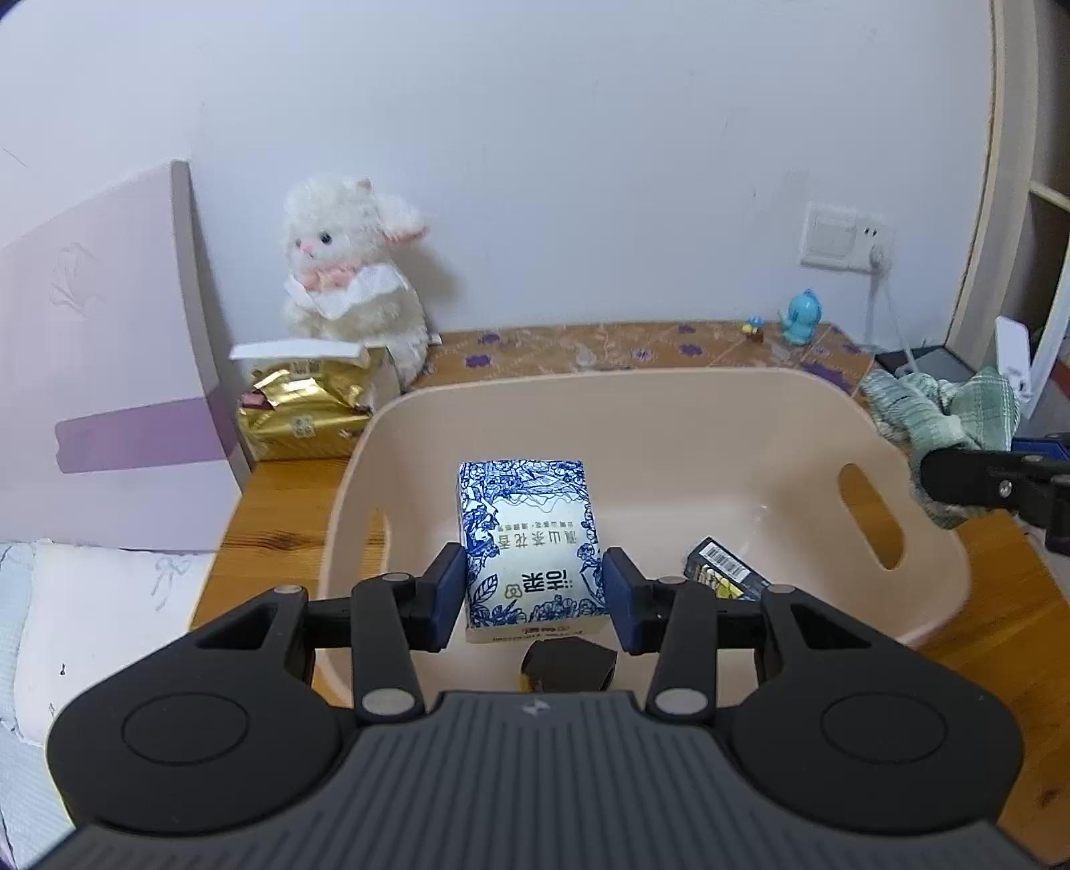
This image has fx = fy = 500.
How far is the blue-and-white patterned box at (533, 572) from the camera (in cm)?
17.1
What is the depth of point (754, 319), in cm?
57.9
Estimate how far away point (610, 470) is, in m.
0.337
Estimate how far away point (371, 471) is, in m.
0.259
